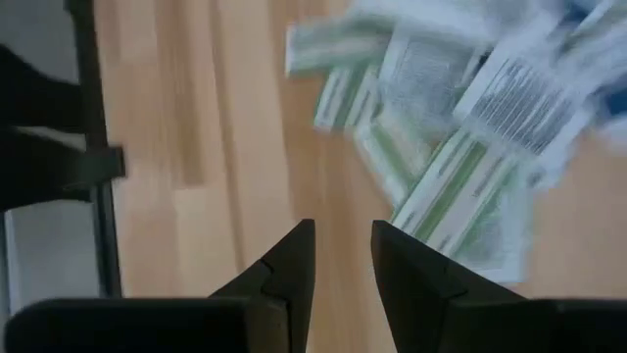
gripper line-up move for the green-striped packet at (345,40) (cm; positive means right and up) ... [0.8, 6.5]
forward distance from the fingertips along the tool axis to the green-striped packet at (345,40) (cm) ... 10.8
